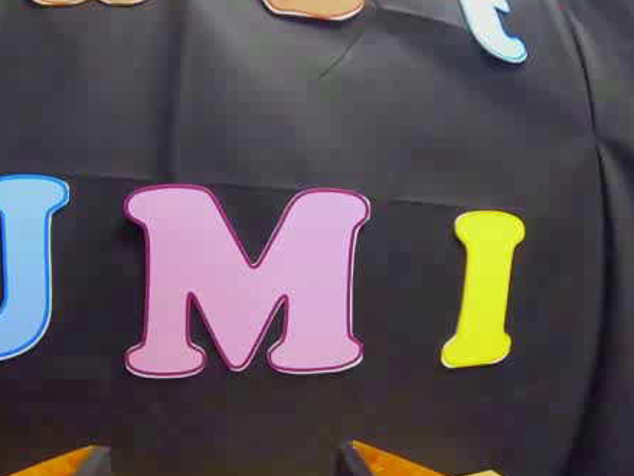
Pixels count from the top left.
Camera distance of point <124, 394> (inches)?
23.6
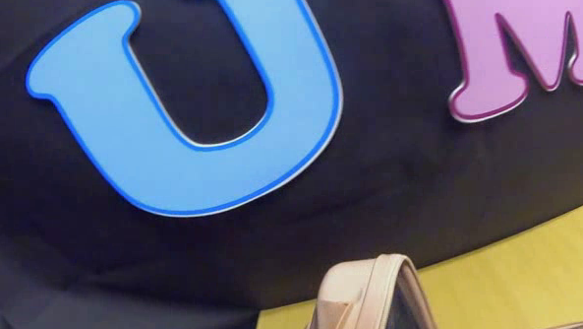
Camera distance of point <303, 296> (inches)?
18.8
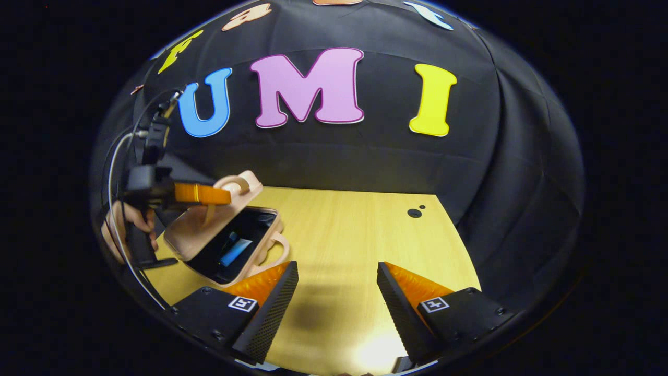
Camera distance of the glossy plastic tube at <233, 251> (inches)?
16.2
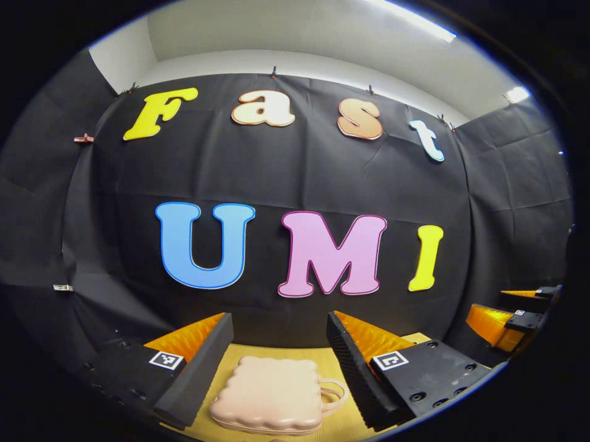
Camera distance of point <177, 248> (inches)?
21.5
